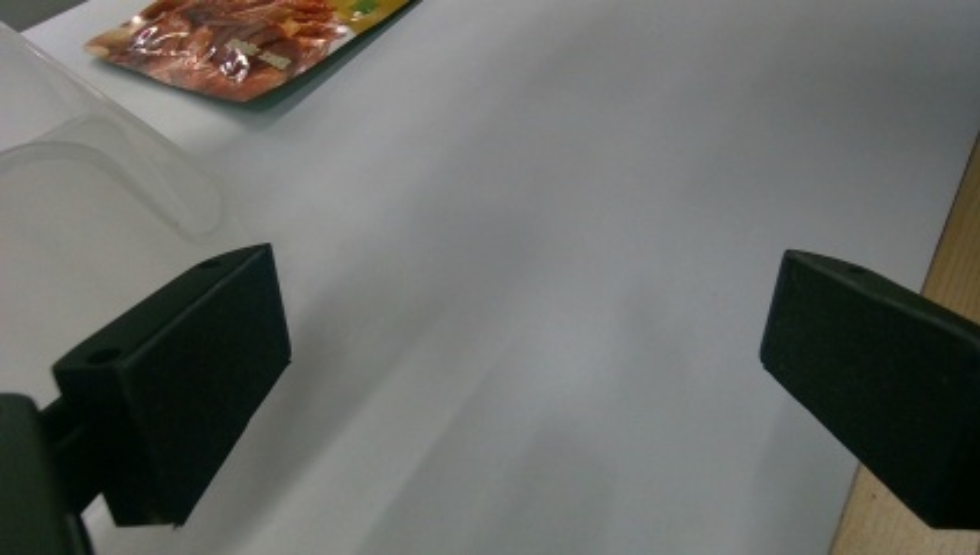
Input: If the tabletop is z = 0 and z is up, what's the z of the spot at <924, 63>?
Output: 0.0 cm
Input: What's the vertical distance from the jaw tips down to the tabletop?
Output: 4.6 cm
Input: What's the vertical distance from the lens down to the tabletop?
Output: 13.8 cm
